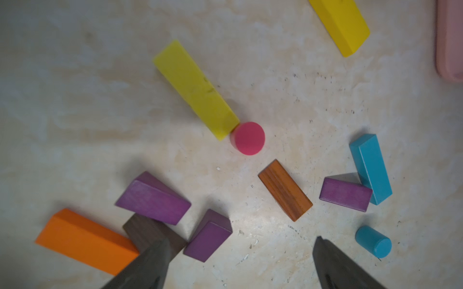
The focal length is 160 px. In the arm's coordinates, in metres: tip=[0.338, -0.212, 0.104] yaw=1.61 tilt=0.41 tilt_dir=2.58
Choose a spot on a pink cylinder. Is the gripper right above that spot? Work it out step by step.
Pink cylinder: pixel (249, 138)
Where the gripper would land: (217, 189)
Gap right in the image ≈ 0.026 m
Gap up in the image ≈ 0.055 m
Image right, in the arm's axes = (cos(yaw), sin(yaw)) = (cos(1.61), sin(1.61)) = (-0.039, 0.999)
Image up, in the arm's axes = (-sin(yaw), cos(yaw)) = (-0.999, -0.039)
Move = gap right * image right + gap up * image up = 0.026 * (-0.039, 0.999) + 0.055 * (-0.999, -0.039) = (-0.056, 0.024) m
New position = tip + move = (0.338, -0.212) + (-0.056, 0.024) = (0.282, -0.188) m
Length of the move = sqrt((-0.056)^2 + 0.024^2) = 0.061 m
Lined up (within 0.02 m)? 0.061 >= 0.02, so no
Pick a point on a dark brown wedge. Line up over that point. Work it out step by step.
Dark brown wedge: pixel (150, 231)
Where the gripper would land: (217, 189)
Gap right in the image ≈ -0.071 m
Gap up in the image ≈ -0.034 m
Image right, in the arm's axes = (cos(yaw), sin(yaw)) = (cos(1.61), sin(1.61)) = (-0.039, 0.999)
Image up, in the arm's axes = (-sin(yaw), cos(yaw)) = (-0.999, -0.039)
Move = gap right * image right + gap up * image up = -0.071 * (-0.039, 0.999) + (-0.034) * (-0.999, -0.039) = (0.037, -0.070) m
New position = tip + move = (0.338, -0.212) + (0.037, -0.070) = (0.375, -0.282) m
Length of the move = sqrt(0.037^2 + (-0.070)^2) = 0.079 m
Already lined up (within 0.02 m)? 0.079 >= 0.02, so no
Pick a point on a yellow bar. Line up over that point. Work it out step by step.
Yellow bar: pixel (195, 88)
Where the gripper would land: (217, 189)
Gap right in the image ≈ -0.021 m
Gap up in the image ≈ 0.097 m
Image right, in the arm's axes = (cos(yaw), sin(yaw)) = (cos(1.61), sin(1.61)) = (-0.039, 0.999)
Image up, in the arm's axes = (-sin(yaw), cos(yaw)) = (-0.999, -0.039)
Move = gap right * image right + gap up * image up = -0.021 * (-0.039, 0.999) + 0.097 * (-0.999, -0.039) = (-0.096, -0.025) m
New position = tip + move = (0.338, -0.212) + (-0.096, -0.025) = (0.242, -0.237) m
Length of the move = sqrt((-0.096)^2 + (-0.025)^2) = 0.099 m
Already lined up (within 0.02 m)? 0.099 >= 0.02, so no
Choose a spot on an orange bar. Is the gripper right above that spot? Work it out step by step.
Orange bar: pixel (85, 241)
Where the gripper would land: (217, 189)
Gap right in the image ≈ -0.126 m
Gap up in the image ≈ -0.034 m
Image right, in the arm's axes = (cos(yaw), sin(yaw)) = (cos(1.61), sin(1.61)) = (-0.039, 0.999)
Image up, in the arm's axes = (-sin(yaw), cos(yaw)) = (-0.999, -0.039)
Move = gap right * image right + gap up * image up = -0.126 * (-0.039, 0.999) + (-0.034) * (-0.999, -0.039) = (0.039, -0.125) m
New position = tip + move = (0.338, -0.212) + (0.039, -0.125) = (0.377, -0.337) m
Length of the move = sqrt(0.039^2 + (-0.125)^2) = 0.131 m
Lined up (within 0.02 m)? 0.131 >= 0.02, so no
